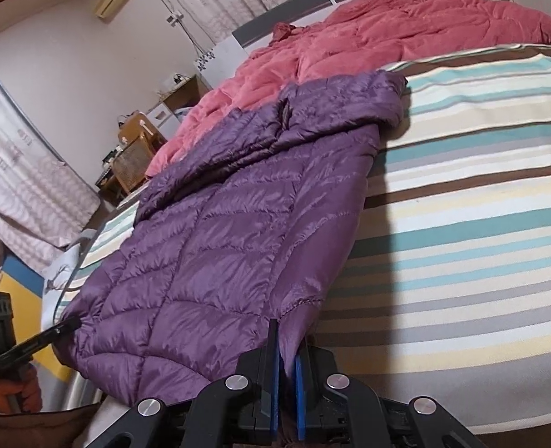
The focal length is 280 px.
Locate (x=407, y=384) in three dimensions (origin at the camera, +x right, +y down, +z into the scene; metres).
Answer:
(0.076, 0.090, 0.128)

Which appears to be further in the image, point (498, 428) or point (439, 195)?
point (439, 195)

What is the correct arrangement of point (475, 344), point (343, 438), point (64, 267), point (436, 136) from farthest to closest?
point (64, 267) > point (436, 136) > point (475, 344) > point (343, 438)

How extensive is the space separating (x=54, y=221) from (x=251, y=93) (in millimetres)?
1705

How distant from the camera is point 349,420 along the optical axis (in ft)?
0.187

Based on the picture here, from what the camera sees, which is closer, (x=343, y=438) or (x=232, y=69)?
(x=343, y=438)

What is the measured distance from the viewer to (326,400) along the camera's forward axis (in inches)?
2.72

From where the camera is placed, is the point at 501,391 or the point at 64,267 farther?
the point at 64,267

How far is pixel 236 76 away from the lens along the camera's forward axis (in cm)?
133.2

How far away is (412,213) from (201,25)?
299.1 centimetres

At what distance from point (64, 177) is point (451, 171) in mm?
2430

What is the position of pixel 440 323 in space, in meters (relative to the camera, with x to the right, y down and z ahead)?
(0.099, 0.057, 0.139)

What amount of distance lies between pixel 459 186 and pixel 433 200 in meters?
0.027

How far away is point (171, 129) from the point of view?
2341 mm

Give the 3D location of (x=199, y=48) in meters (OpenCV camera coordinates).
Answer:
(-0.793, -1.857, 2.447)

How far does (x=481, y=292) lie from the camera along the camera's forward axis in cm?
13.1

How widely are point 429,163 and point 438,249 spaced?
0.097 metres

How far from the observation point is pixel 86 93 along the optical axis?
6.800ft

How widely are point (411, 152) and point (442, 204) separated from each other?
0.266 ft

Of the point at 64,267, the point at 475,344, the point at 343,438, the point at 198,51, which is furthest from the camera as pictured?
the point at 198,51

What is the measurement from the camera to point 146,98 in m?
2.688

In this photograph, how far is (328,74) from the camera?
693 millimetres

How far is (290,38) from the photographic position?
1837 mm
